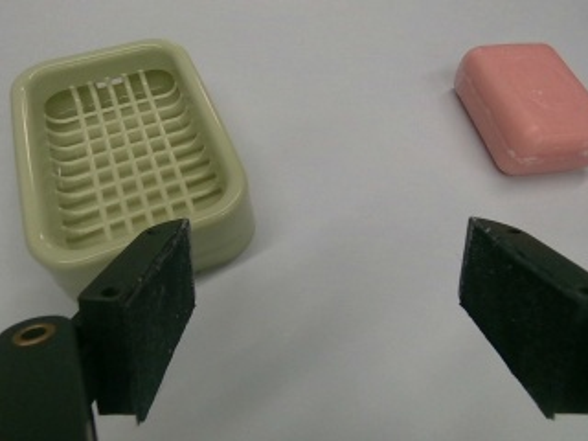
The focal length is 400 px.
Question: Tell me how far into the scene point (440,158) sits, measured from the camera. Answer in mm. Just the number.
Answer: 214

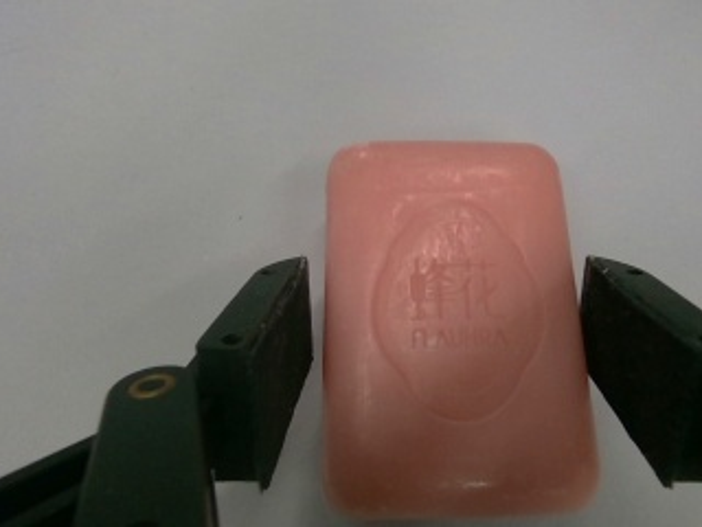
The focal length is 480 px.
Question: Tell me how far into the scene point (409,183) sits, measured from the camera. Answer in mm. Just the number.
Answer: 84

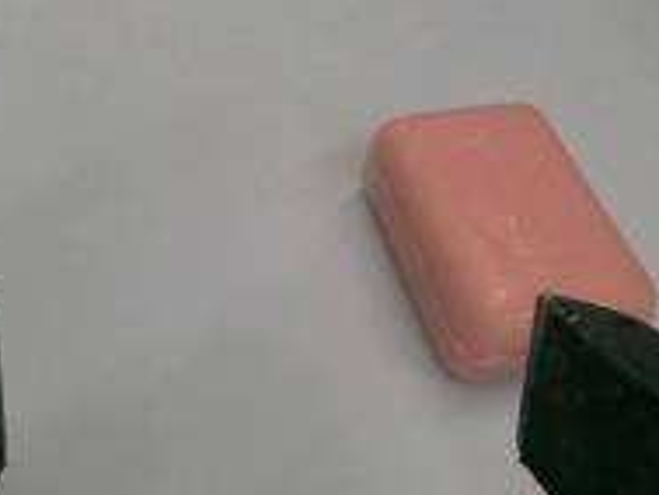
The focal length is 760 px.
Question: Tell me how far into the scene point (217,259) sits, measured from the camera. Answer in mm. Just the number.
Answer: 219

